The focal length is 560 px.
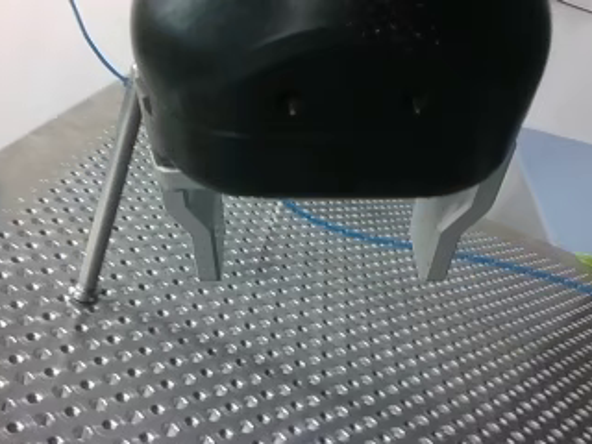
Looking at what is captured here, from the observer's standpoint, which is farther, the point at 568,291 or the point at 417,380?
the point at 568,291

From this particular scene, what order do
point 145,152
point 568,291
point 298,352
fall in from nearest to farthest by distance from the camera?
point 298,352
point 145,152
point 568,291

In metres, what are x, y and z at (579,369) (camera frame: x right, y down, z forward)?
(0.270, 0.140, 0.542)

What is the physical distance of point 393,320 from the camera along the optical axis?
1.595ft

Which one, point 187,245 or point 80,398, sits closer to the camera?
point 80,398

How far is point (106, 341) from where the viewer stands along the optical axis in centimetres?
33.3

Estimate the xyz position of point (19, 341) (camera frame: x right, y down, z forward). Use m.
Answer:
(-0.154, 0.067, 0.308)

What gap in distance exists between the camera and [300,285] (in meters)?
0.47

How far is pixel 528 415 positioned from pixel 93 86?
3.681 ft

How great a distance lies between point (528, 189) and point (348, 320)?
72.1cm

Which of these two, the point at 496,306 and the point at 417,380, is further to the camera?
the point at 496,306

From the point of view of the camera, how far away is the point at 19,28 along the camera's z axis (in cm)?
120.3

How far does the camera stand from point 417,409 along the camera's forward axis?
39.3 cm

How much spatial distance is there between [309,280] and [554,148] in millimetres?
928

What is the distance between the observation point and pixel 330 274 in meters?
0.51

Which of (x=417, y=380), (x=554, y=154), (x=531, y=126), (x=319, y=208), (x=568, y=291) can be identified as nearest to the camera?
(x=417, y=380)

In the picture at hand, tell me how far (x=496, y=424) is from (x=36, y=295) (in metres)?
0.33

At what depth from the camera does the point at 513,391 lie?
462mm

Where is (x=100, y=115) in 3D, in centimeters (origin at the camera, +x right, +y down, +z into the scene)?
(-21.5, -11.7, 61.9)

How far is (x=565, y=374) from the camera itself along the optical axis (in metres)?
0.52

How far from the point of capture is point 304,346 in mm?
406

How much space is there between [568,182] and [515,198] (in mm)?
120

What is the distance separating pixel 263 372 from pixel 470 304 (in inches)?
11.26
